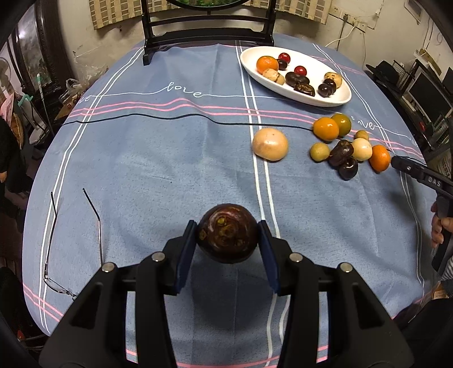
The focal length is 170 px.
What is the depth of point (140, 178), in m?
0.189
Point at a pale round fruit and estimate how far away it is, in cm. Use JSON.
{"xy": [269, 145], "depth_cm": 19.7}
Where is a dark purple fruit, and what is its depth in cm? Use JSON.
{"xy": [227, 231], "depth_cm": 10.5}
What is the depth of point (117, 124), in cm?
22.8
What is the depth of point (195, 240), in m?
0.113
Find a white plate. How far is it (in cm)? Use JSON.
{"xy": [316, 69], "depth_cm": 33.9}
